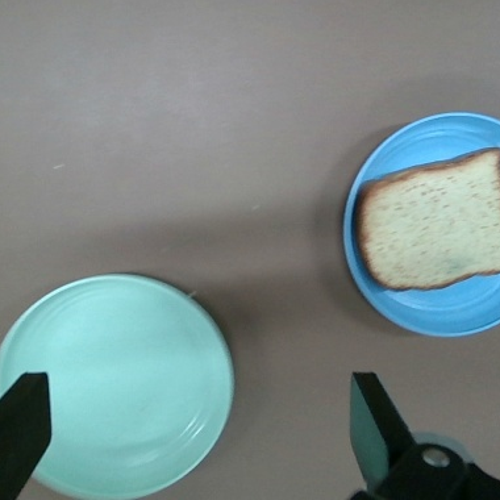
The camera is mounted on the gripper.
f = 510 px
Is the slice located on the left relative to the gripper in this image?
no
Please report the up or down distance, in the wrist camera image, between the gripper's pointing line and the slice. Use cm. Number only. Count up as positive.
+0.8
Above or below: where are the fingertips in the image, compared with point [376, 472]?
above
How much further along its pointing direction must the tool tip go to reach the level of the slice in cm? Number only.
28.3
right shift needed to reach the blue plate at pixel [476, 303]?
yes
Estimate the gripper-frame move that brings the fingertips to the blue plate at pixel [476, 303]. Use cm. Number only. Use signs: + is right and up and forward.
(+23.1, -6.7, +29.4)
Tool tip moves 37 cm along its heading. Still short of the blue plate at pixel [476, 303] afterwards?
no
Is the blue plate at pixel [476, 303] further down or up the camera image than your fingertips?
up
